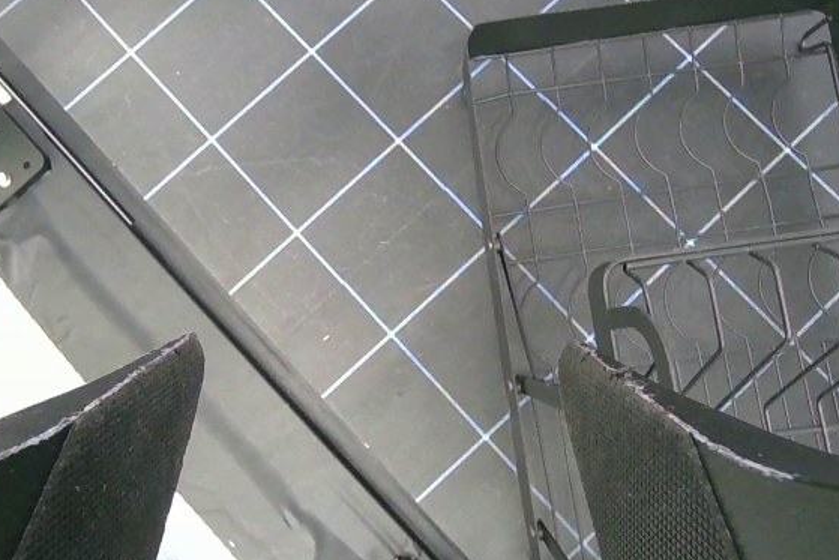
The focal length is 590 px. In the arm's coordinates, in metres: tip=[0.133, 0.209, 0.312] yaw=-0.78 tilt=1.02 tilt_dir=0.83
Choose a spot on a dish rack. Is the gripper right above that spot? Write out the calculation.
Dish rack: at (668, 146)
Where the gripper would land: (404, 358)
Error right in the image ≈ 0.206 m
Error up in the image ≈ 0.167 m
Image right, in the arm's axes = (cos(yaw), sin(yaw)) = (cos(-0.78), sin(-0.78)) = (0.711, -0.703)
Image up, in the arm's axes = (-sin(yaw), cos(yaw)) = (0.703, 0.711)
Move = error right × image right + error up × image up = 0.206 × (0.711, -0.703) + 0.167 × (0.703, 0.711) = (0.264, -0.026) m
Goal = tip + move = (0.133, 0.209) + (0.264, -0.026) = (0.397, 0.183) m
Length of the move = √(0.264² + (-0.026)²) = 0.265 m
Lined up (within 0.02 m)? 0.265 ≥ 0.02, so no
